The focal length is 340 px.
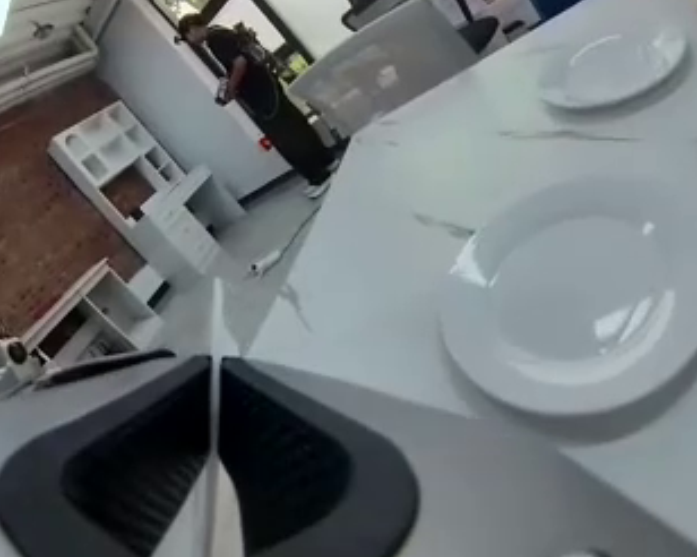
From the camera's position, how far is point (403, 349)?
23.5cm

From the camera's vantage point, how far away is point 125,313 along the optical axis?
256.5 cm

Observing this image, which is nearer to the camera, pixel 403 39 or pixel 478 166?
pixel 478 166

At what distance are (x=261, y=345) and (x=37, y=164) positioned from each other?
11.366 ft

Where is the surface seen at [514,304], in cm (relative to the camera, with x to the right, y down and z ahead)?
(9.5, 1.7, 20.6)

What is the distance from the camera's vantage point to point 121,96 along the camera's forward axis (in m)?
2.951

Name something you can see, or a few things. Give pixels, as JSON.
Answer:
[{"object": "plate", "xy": [216, 401]}]

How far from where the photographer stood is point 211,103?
292.9cm

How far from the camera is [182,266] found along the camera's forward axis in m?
2.892

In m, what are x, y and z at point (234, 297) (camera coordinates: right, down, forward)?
(-0.754, 0.150, 2.264)

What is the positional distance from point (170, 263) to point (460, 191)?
3.134 m

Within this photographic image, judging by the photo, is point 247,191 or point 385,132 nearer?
point 385,132

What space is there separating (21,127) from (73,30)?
4.279ft

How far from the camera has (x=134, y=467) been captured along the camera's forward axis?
7.8 centimetres

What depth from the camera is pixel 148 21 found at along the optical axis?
2309 millimetres

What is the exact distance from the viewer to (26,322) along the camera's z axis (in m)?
2.031

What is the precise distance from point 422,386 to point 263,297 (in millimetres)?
1922
